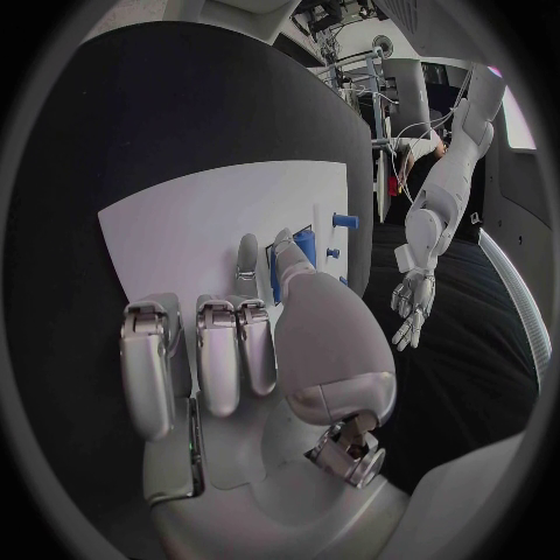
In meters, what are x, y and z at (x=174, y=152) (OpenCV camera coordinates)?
(-0.072, -0.072, 0.084)

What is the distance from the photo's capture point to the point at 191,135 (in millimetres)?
89

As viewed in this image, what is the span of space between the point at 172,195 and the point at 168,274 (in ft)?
0.15

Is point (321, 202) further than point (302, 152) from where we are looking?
Yes

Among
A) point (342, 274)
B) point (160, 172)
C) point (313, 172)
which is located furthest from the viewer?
point (342, 274)

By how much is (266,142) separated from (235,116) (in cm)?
4.1

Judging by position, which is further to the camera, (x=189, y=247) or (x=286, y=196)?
(x=286, y=196)

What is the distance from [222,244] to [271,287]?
69 millimetres

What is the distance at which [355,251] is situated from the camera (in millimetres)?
438

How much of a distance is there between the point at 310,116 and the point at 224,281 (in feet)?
0.75

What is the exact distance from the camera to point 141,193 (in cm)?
7.4

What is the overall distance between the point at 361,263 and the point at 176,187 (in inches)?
23.15

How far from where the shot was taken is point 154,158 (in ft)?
0.25

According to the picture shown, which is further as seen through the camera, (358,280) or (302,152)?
(358,280)

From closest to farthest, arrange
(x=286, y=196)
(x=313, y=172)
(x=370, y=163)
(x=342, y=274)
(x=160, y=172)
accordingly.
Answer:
(x=160, y=172)
(x=286, y=196)
(x=313, y=172)
(x=342, y=274)
(x=370, y=163)

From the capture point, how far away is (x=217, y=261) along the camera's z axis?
0.406 feet

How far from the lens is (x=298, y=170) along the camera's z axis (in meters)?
0.18

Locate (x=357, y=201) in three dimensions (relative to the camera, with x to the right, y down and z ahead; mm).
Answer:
(233, -179, 393)

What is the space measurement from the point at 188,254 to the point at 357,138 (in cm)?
50.2

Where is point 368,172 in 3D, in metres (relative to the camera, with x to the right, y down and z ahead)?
(0.339, -0.317, 0.470)

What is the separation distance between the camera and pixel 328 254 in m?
0.26

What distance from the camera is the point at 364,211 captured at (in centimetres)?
47.4

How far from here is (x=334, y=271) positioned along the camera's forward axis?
0.30 metres
